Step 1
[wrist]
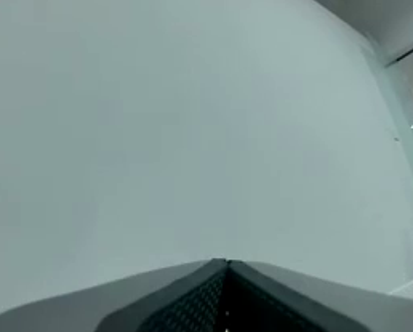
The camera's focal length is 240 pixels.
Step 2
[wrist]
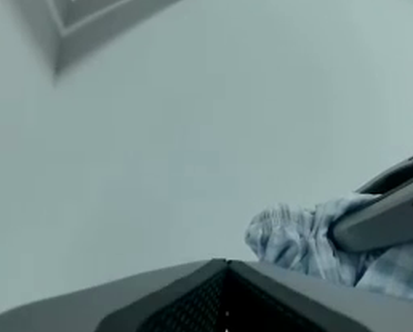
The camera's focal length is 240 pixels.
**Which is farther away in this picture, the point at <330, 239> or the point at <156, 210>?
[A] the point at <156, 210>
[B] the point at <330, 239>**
A

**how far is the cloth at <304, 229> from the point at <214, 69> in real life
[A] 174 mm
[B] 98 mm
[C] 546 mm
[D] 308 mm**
C

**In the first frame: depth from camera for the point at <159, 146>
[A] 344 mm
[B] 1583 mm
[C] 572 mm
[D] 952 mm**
C

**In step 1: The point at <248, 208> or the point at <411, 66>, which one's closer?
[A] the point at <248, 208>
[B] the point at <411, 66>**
A

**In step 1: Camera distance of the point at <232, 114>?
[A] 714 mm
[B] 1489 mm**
A

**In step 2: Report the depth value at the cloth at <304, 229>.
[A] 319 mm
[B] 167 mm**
B

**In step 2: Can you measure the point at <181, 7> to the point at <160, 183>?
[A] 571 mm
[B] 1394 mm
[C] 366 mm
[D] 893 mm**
A

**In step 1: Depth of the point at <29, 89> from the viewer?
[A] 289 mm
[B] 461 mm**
B

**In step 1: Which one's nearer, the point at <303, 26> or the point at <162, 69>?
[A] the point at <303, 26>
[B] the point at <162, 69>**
B

